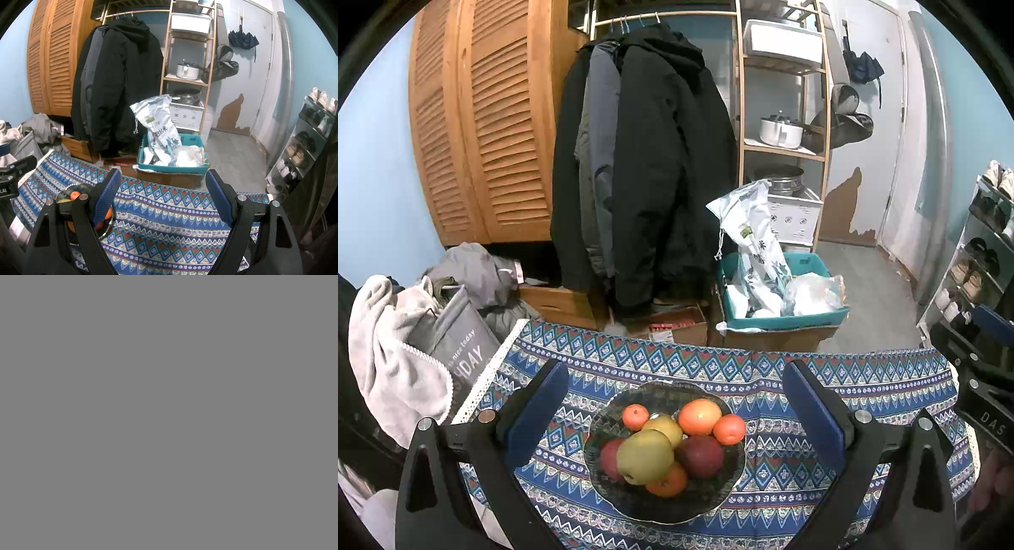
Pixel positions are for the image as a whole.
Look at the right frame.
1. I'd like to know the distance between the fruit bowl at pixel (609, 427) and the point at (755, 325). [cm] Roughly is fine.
Just about 41 centimetres.
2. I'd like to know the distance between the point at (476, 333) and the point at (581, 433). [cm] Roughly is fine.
Just about 40 centimetres.
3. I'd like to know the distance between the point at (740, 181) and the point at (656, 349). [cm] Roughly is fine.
Just about 56 centimetres.
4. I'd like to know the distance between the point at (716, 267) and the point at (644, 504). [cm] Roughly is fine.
Just about 62 centimetres.
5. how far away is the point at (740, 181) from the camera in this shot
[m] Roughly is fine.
Roughly 0.74 metres.
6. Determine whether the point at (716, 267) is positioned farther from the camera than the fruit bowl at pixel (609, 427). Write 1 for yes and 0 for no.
1
